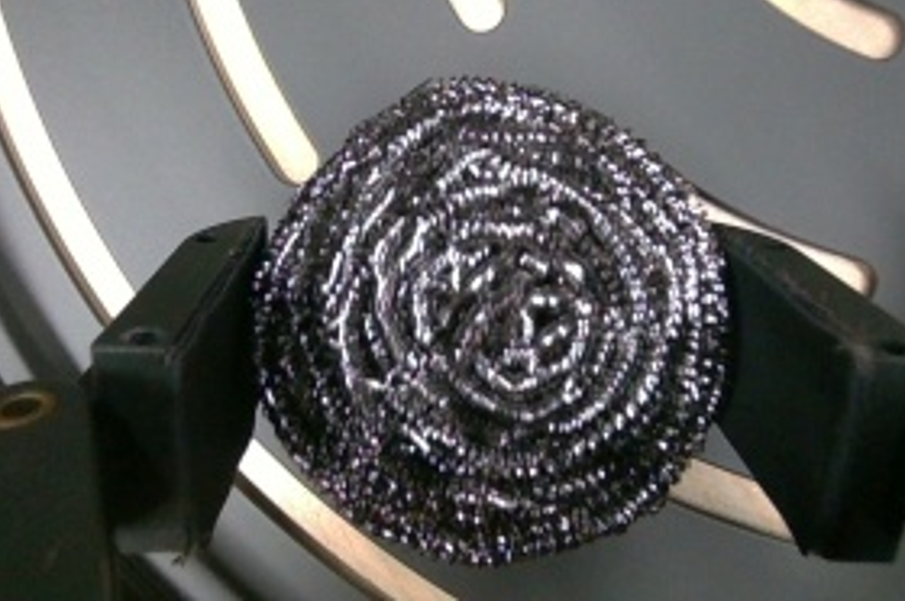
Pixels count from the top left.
- In the real world, how wide is the round steel scourer? Reply in plain English.
- Around 4.9 cm, I'd say.
